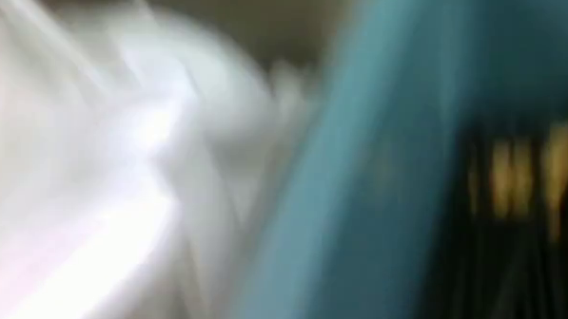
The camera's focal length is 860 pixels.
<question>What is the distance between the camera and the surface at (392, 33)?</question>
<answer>Approx. 24.5cm.</answer>
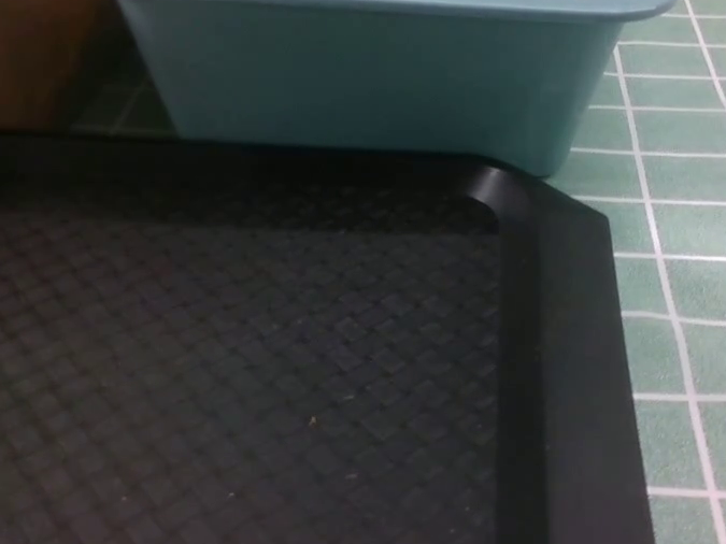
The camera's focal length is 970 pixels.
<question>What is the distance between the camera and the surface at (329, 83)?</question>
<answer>Approx. 38.6cm.</answer>
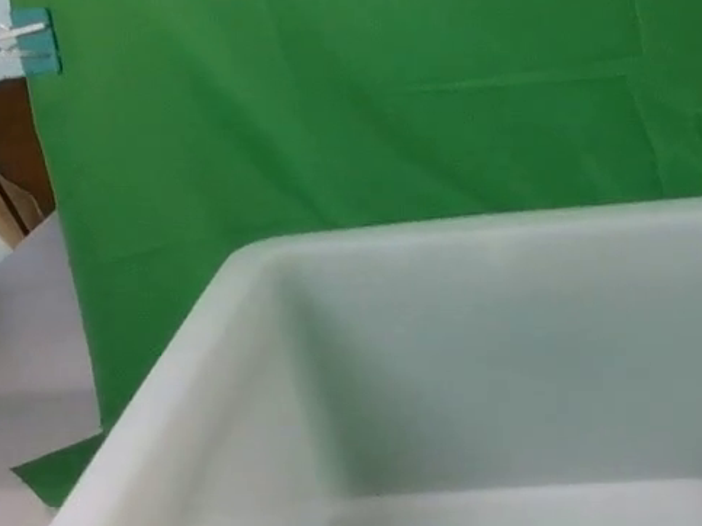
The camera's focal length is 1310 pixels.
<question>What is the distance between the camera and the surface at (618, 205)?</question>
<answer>Approx. 66.0cm.</answer>
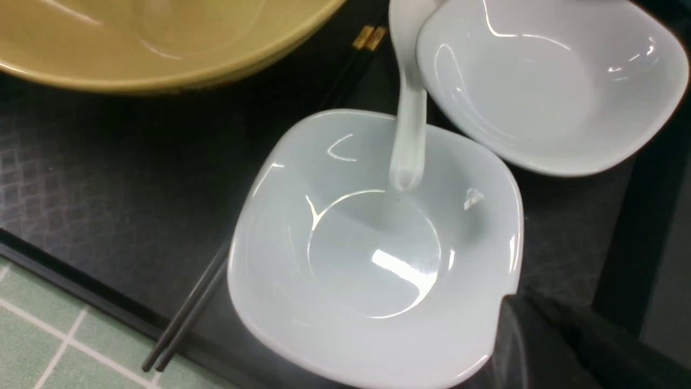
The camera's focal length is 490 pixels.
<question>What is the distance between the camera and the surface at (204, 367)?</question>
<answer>Approx. 23.4cm.</answer>
